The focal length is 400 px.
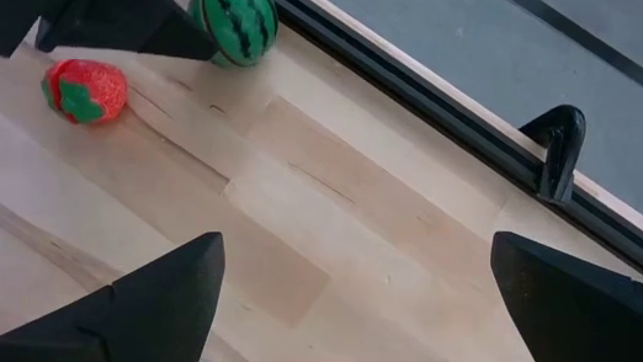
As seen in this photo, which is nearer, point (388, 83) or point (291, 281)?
point (291, 281)

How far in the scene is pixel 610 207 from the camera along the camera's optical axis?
295 mm

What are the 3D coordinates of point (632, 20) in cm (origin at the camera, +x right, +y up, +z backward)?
(120.2, 62.1, -149.8)

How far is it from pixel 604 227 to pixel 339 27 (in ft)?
0.820

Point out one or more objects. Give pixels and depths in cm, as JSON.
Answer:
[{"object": "strawberry", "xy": [85, 90], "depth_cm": 25.7}]

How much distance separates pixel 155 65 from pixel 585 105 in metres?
1.504

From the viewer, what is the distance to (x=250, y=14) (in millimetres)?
268

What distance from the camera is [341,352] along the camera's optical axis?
26.6 cm

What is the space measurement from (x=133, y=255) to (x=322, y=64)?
19.7 centimetres

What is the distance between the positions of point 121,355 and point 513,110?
57.45 inches

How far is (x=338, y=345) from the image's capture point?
10.49 inches

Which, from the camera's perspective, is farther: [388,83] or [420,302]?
[388,83]

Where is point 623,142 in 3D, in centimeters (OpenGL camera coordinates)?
(104.4, 13.4, -134.1)

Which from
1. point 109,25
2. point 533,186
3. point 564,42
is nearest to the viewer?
point 109,25

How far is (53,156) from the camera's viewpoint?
280 mm

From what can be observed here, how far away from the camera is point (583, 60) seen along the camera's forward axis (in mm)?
1420

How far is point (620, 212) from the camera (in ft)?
0.969

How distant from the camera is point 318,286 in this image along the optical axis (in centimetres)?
27.5
